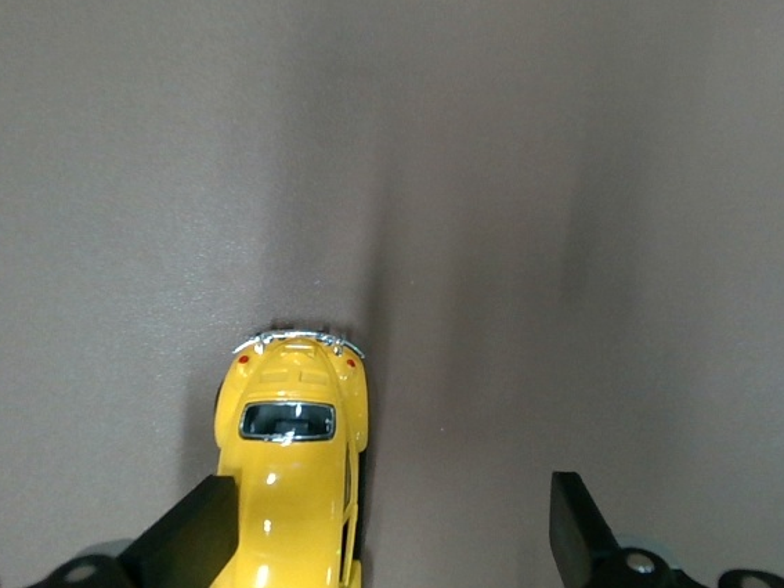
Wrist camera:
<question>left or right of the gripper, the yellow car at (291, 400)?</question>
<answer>Left</answer>
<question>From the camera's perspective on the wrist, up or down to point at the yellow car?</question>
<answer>Up</answer>
